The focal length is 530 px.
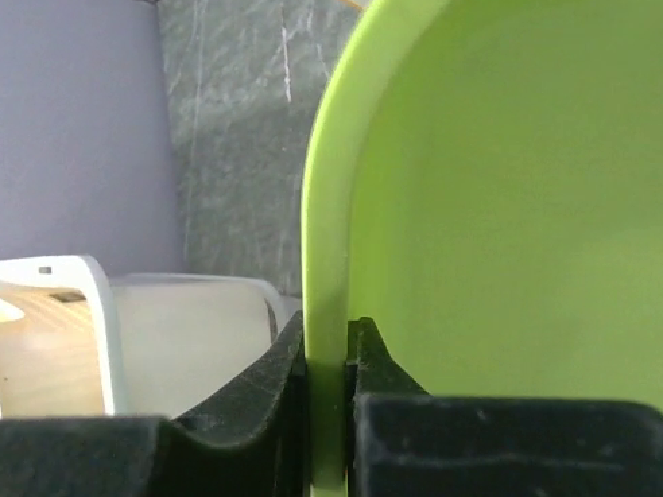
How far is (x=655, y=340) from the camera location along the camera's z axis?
6.63 inches

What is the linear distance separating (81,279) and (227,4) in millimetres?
440

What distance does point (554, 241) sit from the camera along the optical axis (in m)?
0.165

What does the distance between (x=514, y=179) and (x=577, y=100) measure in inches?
1.08

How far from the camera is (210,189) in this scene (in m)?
0.706

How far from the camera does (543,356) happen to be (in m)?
0.173

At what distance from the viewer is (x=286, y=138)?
22.79 inches

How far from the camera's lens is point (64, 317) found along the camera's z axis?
1.345ft

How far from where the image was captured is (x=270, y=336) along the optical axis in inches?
16.98

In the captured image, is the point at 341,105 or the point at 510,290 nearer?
the point at 341,105

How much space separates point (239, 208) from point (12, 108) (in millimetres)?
311

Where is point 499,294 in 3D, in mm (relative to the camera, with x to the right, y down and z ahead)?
(55, 15, 170)

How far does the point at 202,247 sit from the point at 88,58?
30.3 cm

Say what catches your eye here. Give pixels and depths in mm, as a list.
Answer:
- green wall (563,185): 156 mm

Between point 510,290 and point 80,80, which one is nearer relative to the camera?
point 510,290

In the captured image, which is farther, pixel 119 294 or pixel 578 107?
pixel 119 294

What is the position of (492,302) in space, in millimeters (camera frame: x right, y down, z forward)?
(53, 18, 170)

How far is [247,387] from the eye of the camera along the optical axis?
91 mm
